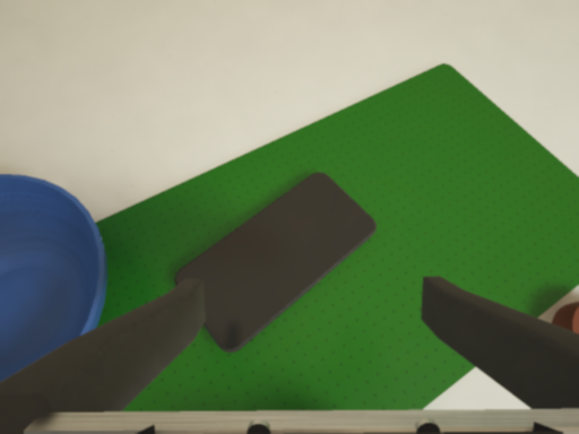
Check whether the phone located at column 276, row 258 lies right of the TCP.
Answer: No
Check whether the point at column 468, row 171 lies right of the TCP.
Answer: Yes
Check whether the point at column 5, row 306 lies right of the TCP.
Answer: No
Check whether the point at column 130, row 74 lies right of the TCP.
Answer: No
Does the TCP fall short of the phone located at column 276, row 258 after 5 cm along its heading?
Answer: Yes
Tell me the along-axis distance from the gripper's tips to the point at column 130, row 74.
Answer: Approx. 199 mm
